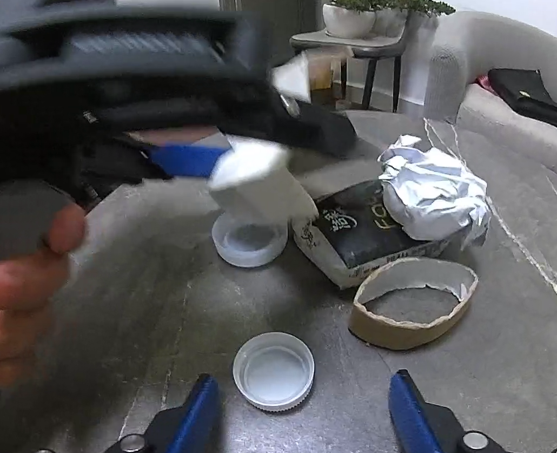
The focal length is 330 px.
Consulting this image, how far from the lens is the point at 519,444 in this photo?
0.086 meters

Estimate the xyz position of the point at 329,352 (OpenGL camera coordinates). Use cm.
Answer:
(2.1, -5.2, -13.0)

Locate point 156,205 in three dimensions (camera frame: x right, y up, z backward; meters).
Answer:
(-0.084, 0.017, -0.219)

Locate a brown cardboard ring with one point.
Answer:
(412, 303)

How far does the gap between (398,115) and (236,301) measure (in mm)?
261

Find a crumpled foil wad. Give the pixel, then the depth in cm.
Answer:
(433, 194), 12.7 cm

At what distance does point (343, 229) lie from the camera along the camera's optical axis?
147 mm

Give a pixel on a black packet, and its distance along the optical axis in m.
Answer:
[375,233], 0.145 m

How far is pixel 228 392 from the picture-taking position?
119 mm

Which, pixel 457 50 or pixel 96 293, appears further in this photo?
pixel 457 50

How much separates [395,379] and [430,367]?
2.7 cm

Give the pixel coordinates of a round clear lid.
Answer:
[247, 244]

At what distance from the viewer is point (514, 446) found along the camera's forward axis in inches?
3.38

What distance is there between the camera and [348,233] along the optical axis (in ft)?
0.477

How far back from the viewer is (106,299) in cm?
16.1

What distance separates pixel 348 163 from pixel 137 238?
0.154m

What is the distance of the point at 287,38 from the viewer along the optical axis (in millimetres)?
2421

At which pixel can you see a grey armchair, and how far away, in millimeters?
[522, 130], 720 millimeters

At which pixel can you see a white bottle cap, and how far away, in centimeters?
[274, 369], 12.4 centimeters

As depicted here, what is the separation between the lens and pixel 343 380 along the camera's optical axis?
0.393 feet

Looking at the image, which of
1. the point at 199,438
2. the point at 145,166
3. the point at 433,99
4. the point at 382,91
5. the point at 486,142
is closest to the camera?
the point at 199,438

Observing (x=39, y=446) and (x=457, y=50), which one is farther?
(x=457, y=50)

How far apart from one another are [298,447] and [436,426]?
5.4cm
